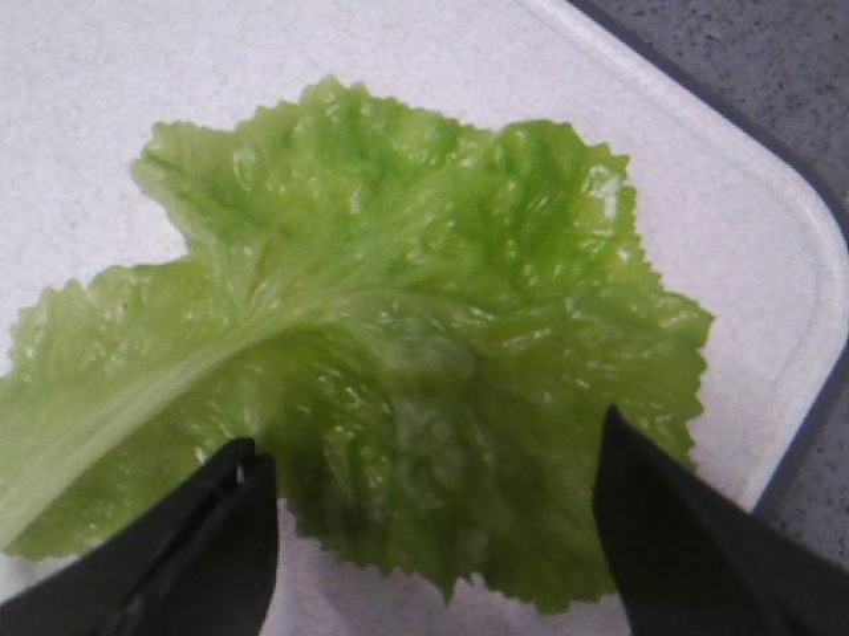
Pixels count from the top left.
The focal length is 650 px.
fingertips to the lettuce @ x=414, y=298, full move in tool frame pls
Measure in cm. Round it. Answer in a sentence.
Move 0 cm left, 2 cm up and 3 cm forward.
